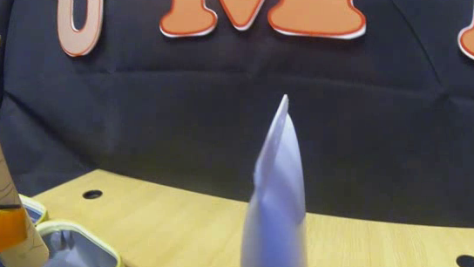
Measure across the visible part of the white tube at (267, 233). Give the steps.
Actual size: about 2.3 cm
Edge pixels: (242, 233), (305, 233)
Size in pixels = 305 - 242 = 63 px
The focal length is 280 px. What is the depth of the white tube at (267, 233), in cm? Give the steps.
Depth = focal length * actual size / size in pixels = 280 * 2.3 / 63 = 10.2 cm
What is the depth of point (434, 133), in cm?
41.5
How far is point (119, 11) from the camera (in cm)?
45.6
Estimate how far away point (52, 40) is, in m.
0.54
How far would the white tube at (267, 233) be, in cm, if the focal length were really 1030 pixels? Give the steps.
Depth = focal length * actual size / size in pixels = 1030 * 2.3 / 63 = 37.6 cm
